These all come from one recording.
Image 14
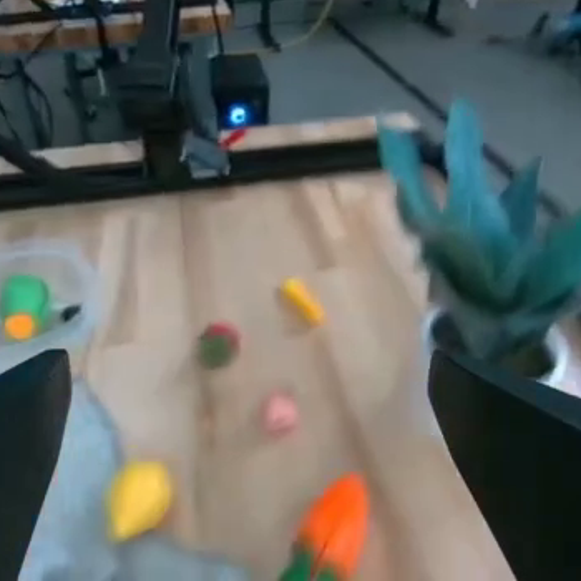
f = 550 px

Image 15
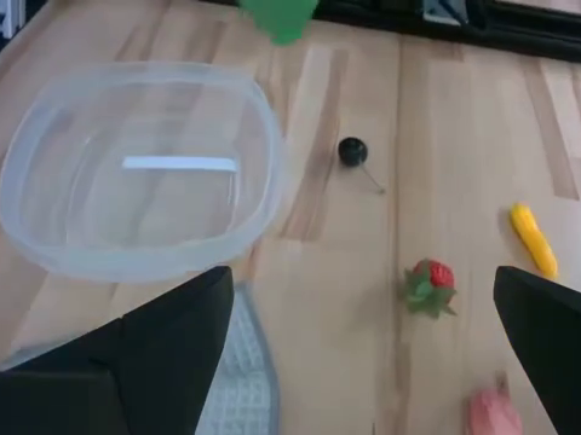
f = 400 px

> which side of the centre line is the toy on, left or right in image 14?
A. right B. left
B.
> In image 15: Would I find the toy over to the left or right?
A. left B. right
B.
